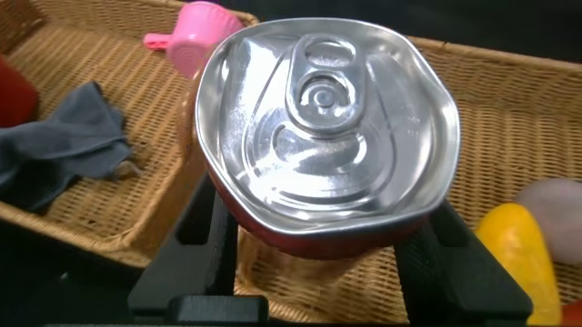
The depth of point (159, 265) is 8.0 cm.
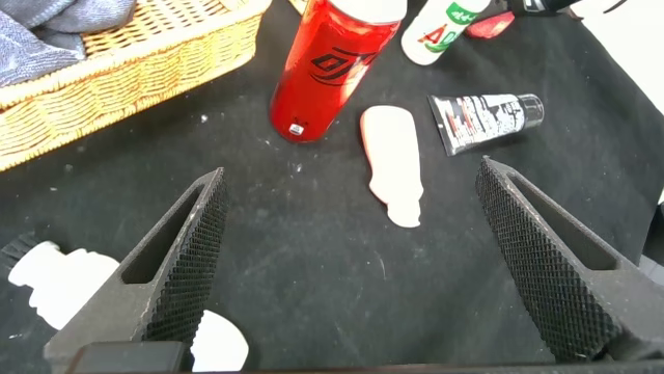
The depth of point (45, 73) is 18.4 cm.
